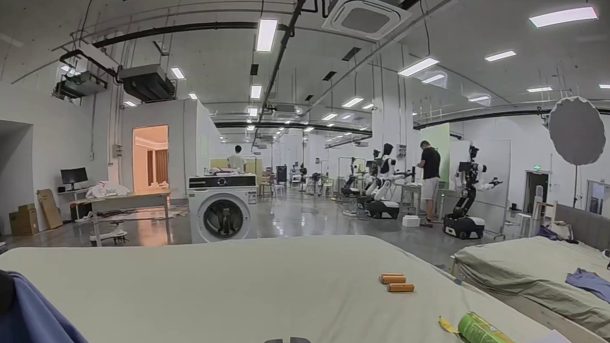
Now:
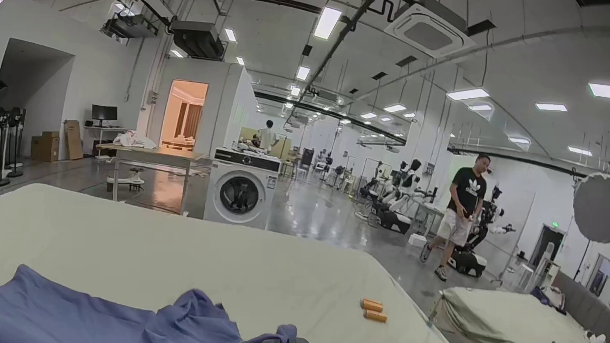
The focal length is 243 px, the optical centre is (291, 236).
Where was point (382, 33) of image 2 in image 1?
[321, 32]
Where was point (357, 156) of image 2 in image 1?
[329, 159]
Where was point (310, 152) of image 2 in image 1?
[283, 168]
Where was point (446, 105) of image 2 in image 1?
[401, 85]
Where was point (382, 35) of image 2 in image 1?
[322, 34]
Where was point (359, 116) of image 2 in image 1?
[321, 120]
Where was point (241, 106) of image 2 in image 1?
[205, 139]
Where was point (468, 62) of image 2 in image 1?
[410, 36]
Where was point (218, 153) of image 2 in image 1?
[192, 182]
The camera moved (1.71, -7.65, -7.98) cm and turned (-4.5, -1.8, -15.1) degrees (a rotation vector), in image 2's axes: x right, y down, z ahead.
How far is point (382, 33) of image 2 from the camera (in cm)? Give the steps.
In image 1: (321, 32)
Lens distortion: too large to triangulate
Estimated depth: about 501.4 cm
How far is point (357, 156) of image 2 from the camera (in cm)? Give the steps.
In image 1: (329, 159)
Lens distortion: small
Without the rotation = (329, 159) rotated by (4.5, 1.8, 15.1) degrees = (360, 151)
Shift in y = 151 - 156 = -5 px, too small to triangulate
Estimated depth: about 777.0 cm
